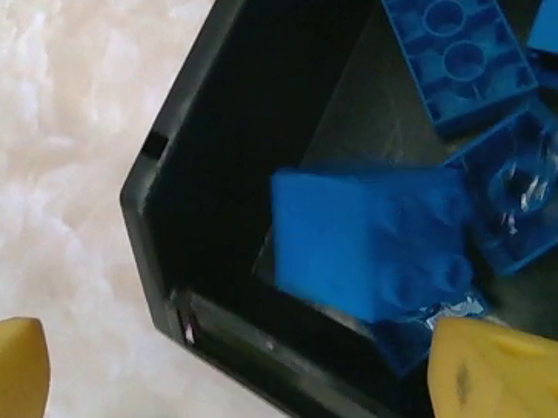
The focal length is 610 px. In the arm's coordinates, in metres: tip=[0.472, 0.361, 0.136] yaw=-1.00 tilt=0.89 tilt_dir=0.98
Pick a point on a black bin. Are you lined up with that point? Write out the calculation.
Black bin: pixel (220, 99)
Going straight down, the gripper lands at: (380, 341)
Offset right in the image ≈ -0.027 m
Offset up in the image ≈ 0.063 m
Image right, in the arm's axes = (cos(yaw), sin(yaw)) = (cos(-1.00), sin(-1.00)) = (0.540, -0.841)
Image up, in the arm's axes = (-sin(yaw), cos(yaw)) = (0.841, 0.540)
Move = offset right × image right + offset up × image up = -0.027 × (0.540, -0.841) + 0.063 × (0.841, 0.540) = (0.038, 0.057) m
Target = tip + move = (0.472, 0.361) + (0.038, 0.057) = (0.510, 0.418) m
Length of the move = √(0.038² + 0.057²) = 0.069 m
Lined up (within 0.02 m)? 0.069 ≥ 0.02, so no
